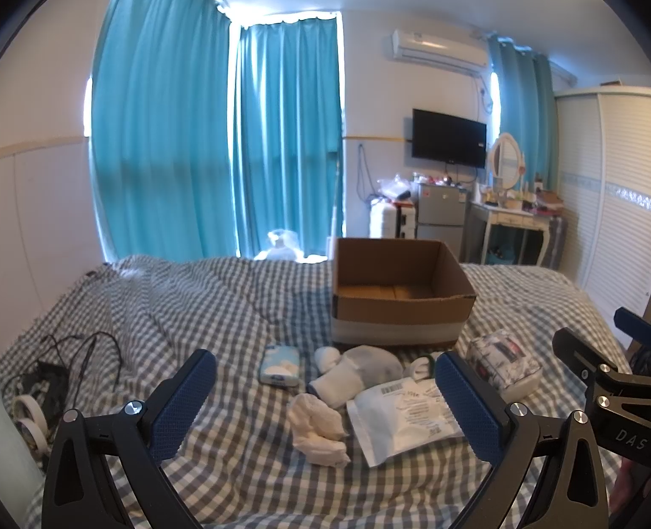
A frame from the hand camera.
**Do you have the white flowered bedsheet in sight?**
nope

**Locate the floral tissue pack with one point.**
(x=502, y=362)

**Is the spot at pixel (x=318, y=99) more distant from the camera than 1000 millimetres?**
yep

**Point to a small blue tissue pack.**
(x=280, y=364)

**Am I right that the spot at pixel (x=437, y=278) is closer to the camera than the spot at pixel (x=184, y=328), or not?**
nope

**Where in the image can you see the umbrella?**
I don't see the umbrella anywhere in the frame.

**For the white plastic pouch and the spot at pixel (x=469, y=116), whose distance to the camera is larger?**
the spot at pixel (x=469, y=116)

